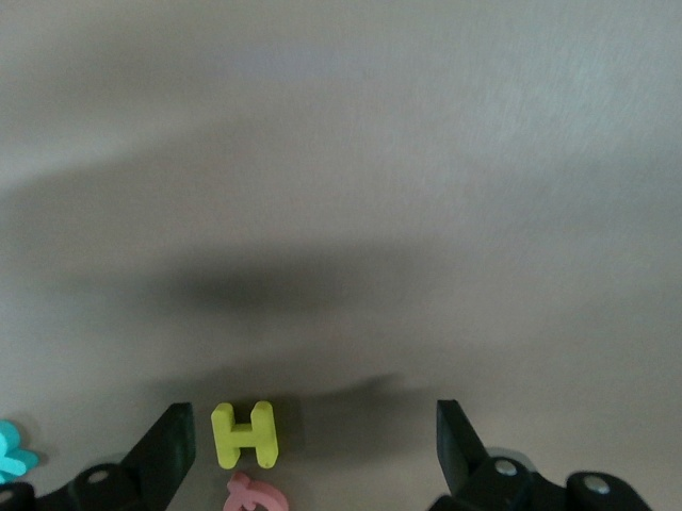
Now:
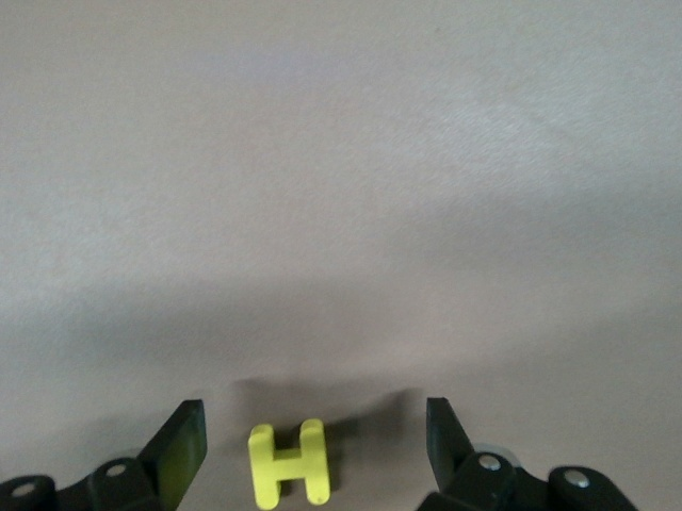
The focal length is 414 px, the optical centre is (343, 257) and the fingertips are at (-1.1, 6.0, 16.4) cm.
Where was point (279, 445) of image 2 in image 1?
[238, 420]
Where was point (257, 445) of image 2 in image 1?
[218, 420]
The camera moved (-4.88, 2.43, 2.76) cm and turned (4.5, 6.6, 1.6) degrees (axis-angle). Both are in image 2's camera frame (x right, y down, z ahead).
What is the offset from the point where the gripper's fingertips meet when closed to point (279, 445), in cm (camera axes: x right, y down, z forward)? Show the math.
In image 1: (238, 420)
Lens distortion: small
With the camera's turn undone = (238, 420) rotated by (-4.5, -6.6, -1.6) degrees = (186, 470)
Disparity in x = 186 - 279 = -93 px
Pixels from centre = 186 - 343 = -157 px
Depth = (focal length * move right - pixels from centre * move ahead) / disparity = (414 * (-4.88) - (-157) * 2.76) / (-93) = (-2020.32 - (-433.32)) / (-93) = -1587 / (-93) = 17.1 cm
Right of the camera = (x - centre x) * depth / focal length = (279 - 343) * 17.1 / 414 = -2.6 cm
Down from the camera = (y - centre y) * depth / focal length = (445 - 257) * 17.1 / 414 = 7.8 cm
Offset = (right, down, depth) - fingertips = (-2.6, 7.8, 17.1) - (-1.1, 6.0, 16.4) = (-1.5, 1.8, 0.7) cm
If I closed now, would that point be between the fingertips? no
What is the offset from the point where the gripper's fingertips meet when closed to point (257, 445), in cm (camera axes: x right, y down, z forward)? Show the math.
In image 1: (218, 420)
Lens distortion: small
With the camera's turn undone = (218, 420) rotated by (-4.5, -6.6, -1.6) degrees = (164, 471)
Disparity in x = 164 - 257 = -93 px
Pixels from centre = 164 - 343 = -179 px
Depth = (focal length * move right - pixels from centre * move ahead) / disparity = (414 * (-4.88) - (-179) * 2.76) / (-93) = (-2020.32 - (-494.04)) / (-93) = -1526.28 / (-93) = 16.4 cm
Right of the camera = (x - centre x) * depth / focal length = (257 - 343) * 16.4 / 414 = -3.4 cm
Down from the camera = (y - centre y) * depth / focal length = (445 - 257) * 16.4 / 414 = 7.4 cm
Offset = (right, down, depth) - fingertips = (-3.4, 7.4, 16.4) - (-1.1, 6.0, 16.4) = (-2.3, 1.4, 0.0) cm
If I closed now, would that point be between the fingertips? maybe
